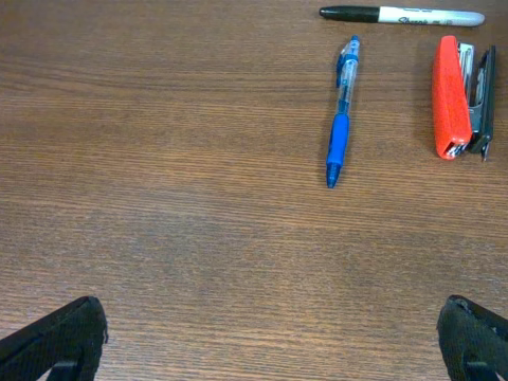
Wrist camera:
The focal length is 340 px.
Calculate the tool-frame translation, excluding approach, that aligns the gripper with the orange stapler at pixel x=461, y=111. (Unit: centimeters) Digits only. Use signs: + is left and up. -12.3, 2.1
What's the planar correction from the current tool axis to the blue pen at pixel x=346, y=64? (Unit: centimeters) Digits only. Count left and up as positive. -5.5, 4.4
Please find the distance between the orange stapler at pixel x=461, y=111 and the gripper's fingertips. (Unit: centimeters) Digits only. 19.8
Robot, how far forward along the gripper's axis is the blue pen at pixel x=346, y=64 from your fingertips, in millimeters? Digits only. 214
